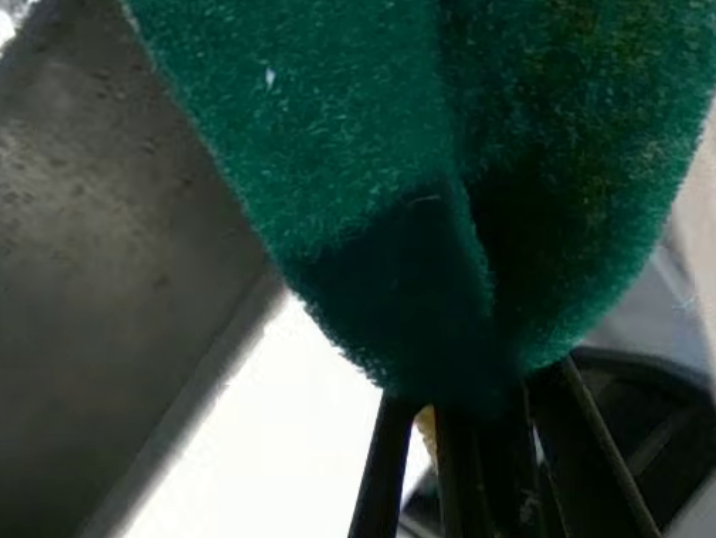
Calculate the distance from the surface at (180, 463) to the surface at (221, 454). Measure in inches. Just the number.

0.5

Estimate the true distance between the surface at (150, 447) and the surface at (197, 497). Measure in inches. Just the number.

0.8

Kindly provide the distance between the surface at (202, 464) and the surface at (114, 471). Measure in inches. Just the number.

1.0

Tell me the distance from the viewpoint to the surface at (150, 447). Measure in inches. Just the number.

9.9

What's the distance to the surface at (180, 463) from the camera position (inches)? Just the number.

10.0

The surface at (182, 442) — depth (inches)? Just the number.

10.0

